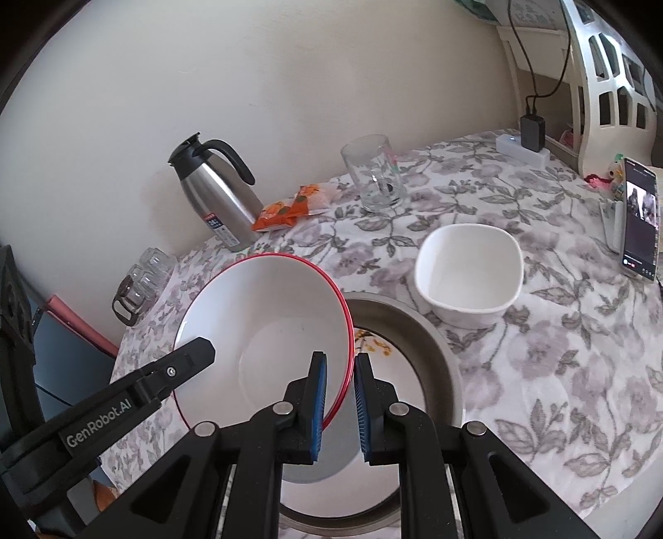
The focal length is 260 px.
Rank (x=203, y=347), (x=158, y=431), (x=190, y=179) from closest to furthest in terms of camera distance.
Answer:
(x=203, y=347), (x=158, y=431), (x=190, y=179)

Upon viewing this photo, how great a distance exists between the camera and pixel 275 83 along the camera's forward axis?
0.397 meters

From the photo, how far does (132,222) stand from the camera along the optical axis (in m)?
0.603

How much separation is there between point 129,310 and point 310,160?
68.2 cm

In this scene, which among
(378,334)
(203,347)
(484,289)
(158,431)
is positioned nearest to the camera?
(203,347)

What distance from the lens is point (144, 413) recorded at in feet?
0.230

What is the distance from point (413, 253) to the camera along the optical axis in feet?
1.088

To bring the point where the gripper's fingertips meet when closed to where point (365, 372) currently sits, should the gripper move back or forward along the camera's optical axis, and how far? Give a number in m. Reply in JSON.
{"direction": "back", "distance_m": 0.029}

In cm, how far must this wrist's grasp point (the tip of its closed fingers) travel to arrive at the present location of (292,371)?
4.3

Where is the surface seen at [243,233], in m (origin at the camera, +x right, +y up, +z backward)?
(-0.199, 0.125, -0.508)

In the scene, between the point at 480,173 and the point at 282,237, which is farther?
the point at 282,237

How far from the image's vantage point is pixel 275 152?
0.523 meters

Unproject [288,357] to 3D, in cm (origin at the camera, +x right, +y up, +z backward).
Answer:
(-3.1, -4.3, -16.2)

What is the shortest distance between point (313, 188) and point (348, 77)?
270 millimetres

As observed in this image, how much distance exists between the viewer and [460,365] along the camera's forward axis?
0.226m

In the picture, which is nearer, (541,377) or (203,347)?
(203,347)

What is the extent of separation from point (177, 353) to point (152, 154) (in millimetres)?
657

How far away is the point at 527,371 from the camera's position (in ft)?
0.617

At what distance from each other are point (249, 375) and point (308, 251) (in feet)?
0.962

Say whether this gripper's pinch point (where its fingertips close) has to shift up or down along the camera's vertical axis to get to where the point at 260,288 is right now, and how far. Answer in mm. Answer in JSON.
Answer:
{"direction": "up", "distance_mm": 39}

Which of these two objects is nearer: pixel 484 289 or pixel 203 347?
pixel 203 347

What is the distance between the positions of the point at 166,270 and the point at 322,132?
1.890 ft

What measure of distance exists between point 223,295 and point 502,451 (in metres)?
0.166

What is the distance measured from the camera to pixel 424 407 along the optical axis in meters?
0.166

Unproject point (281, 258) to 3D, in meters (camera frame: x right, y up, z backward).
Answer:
(-0.031, 0.019, -0.142)

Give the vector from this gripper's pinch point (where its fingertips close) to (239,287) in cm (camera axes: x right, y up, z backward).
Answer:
(-6.4, 3.9, -2.8)

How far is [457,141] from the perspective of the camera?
0.457 m
